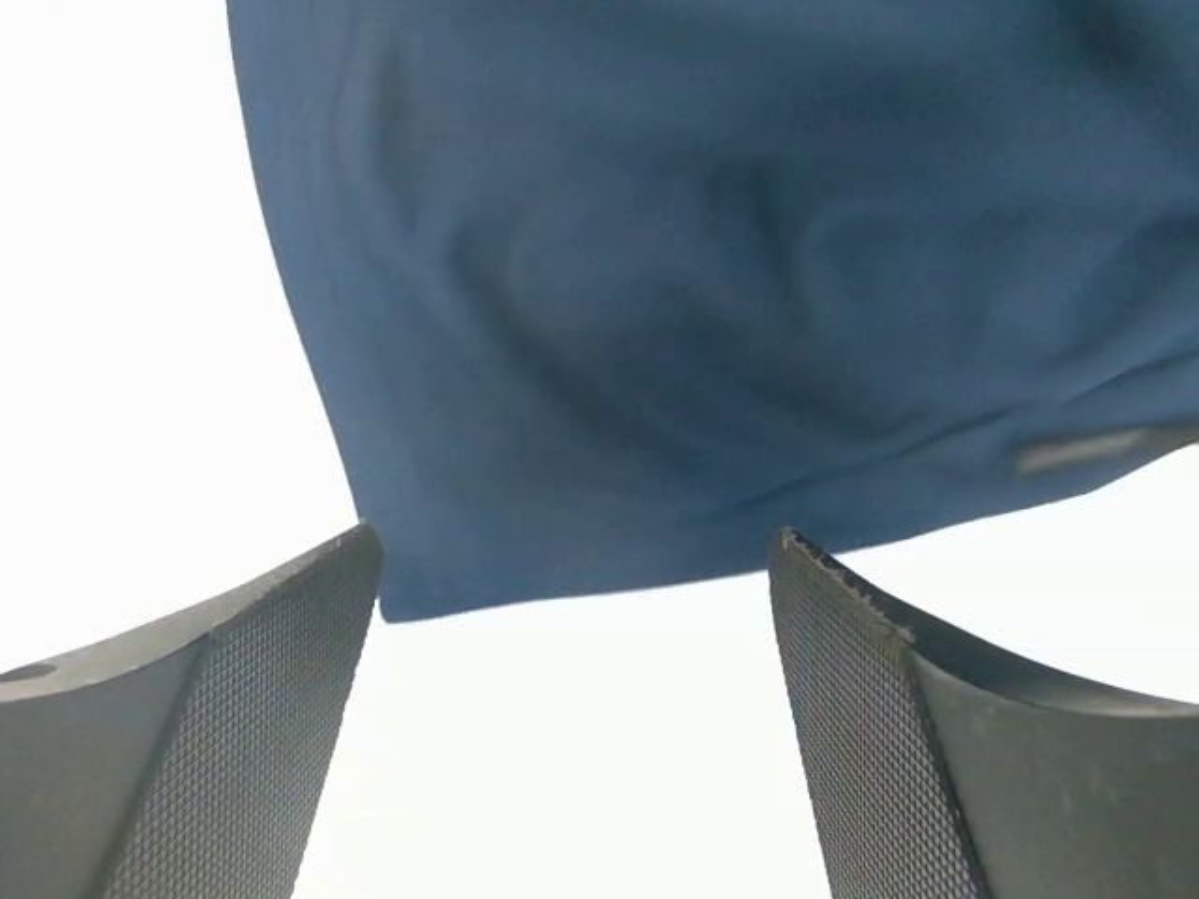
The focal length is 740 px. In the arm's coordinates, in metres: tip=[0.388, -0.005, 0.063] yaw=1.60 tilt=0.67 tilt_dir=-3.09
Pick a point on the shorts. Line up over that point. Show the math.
Shorts: at (712, 300)
Going straight down, the gripper lands at: (582, 479)
Error right in the image ≈ 0.032 m
Error up in the image ≈ 0.047 m
Image right, in the arm's axes = (cos(yaw), sin(yaw)) = (cos(1.60), sin(1.60)) = (-0.029, 1.000)
Image up, in the arm's axes = (-sin(yaw), cos(yaw)) = (-1.000, -0.029)
Move = error right × image right + error up × image up = 0.032 × (-0.029, 1.000) + 0.047 × (-1.000, -0.029) = (-0.048, 0.031) m
Target = tip + move = (0.388, -0.005) + (-0.048, 0.031) = (0.340, 0.026) m
Distance to move = √((-0.048)² + 0.031²) = 0.057 m
Lined up already (within 0.02 m)? 0.057 ≥ 0.02, so no
